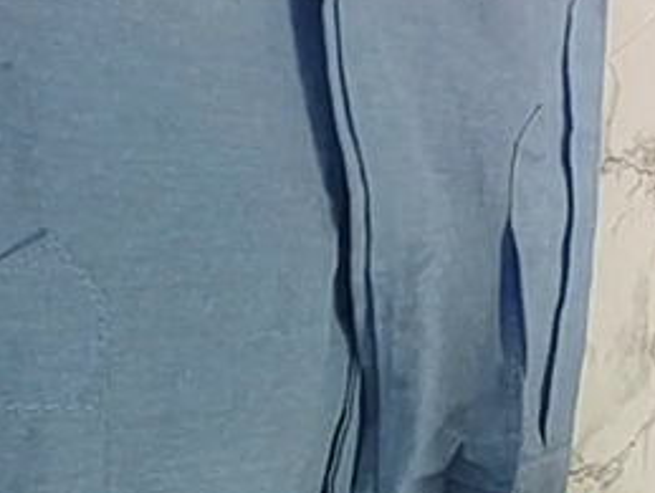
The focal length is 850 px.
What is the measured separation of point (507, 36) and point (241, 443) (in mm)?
135

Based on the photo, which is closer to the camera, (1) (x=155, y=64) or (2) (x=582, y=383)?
(1) (x=155, y=64)

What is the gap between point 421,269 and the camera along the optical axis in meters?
0.210

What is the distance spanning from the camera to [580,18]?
26.8 cm

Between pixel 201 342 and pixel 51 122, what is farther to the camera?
pixel 201 342

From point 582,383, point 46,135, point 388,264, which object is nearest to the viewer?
point 46,135

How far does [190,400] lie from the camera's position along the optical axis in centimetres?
16.4

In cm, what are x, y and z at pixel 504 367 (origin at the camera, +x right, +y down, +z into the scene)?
(5.2, 3.4, 24.3)

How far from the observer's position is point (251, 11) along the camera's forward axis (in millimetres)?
169

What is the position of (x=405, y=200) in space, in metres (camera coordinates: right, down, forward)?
(0.019, -0.011, 0.204)

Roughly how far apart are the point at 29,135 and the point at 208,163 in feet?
0.126

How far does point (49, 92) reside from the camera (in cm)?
13.7

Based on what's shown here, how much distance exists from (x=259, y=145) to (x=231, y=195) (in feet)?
0.041

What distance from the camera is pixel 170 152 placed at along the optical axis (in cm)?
15.6

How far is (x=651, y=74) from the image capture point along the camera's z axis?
333 mm

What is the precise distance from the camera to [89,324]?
145mm

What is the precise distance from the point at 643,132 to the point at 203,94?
0.749ft

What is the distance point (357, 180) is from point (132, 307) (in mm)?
64

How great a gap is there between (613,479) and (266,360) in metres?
0.221

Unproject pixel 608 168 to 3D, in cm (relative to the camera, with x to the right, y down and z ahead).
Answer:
(10.4, -3.0, 30.5)

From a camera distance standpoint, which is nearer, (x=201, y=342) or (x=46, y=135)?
(x=46, y=135)

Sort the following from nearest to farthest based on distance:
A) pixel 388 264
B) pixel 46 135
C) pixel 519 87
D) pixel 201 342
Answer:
1. pixel 46 135
2. pixel 201 342
3. pixel 388 264
4. pixel 519 87

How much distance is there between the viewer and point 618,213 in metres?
0.315
